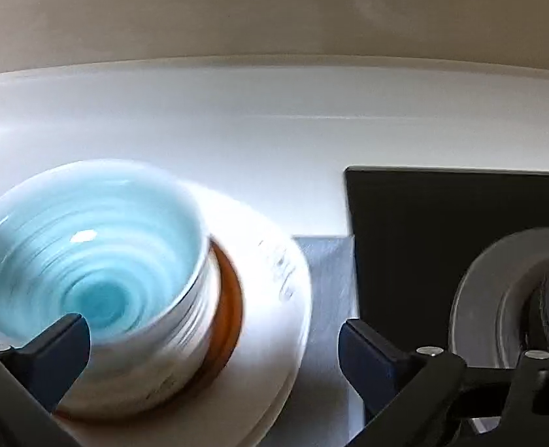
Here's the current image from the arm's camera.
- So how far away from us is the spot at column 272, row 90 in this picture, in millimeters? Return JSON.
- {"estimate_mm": 414}
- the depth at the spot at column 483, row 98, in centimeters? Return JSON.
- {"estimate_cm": 41}
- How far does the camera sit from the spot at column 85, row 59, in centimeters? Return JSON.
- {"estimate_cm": 41}
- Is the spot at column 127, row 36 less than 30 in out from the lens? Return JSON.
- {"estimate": true}
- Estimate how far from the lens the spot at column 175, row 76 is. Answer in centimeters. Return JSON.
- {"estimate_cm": 41}
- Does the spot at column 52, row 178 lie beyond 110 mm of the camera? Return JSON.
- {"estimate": true}
